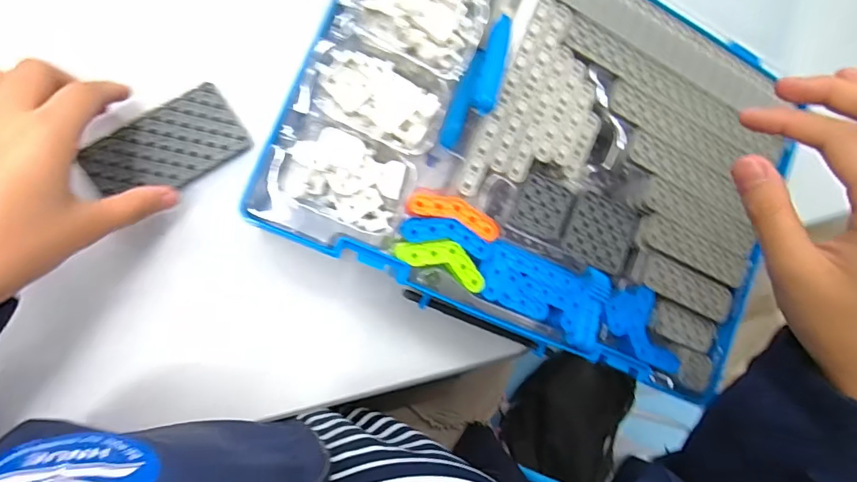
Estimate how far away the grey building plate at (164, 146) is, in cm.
30.9
